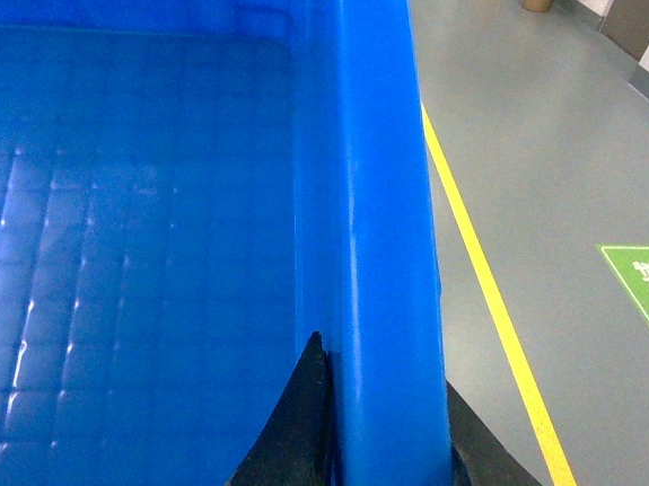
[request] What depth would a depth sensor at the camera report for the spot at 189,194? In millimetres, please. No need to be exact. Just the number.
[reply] 243
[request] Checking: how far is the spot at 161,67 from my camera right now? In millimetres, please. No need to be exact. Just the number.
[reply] 263
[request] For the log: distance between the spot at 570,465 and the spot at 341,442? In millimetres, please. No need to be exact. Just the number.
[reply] 1278
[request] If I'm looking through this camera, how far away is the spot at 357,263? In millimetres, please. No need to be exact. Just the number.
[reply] 72
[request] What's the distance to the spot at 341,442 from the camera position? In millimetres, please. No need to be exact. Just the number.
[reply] 69
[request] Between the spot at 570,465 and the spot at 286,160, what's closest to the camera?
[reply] spot at 286,160
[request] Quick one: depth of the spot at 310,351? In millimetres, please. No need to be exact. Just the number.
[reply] 84
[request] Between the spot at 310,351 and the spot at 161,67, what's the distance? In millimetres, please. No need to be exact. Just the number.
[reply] 236
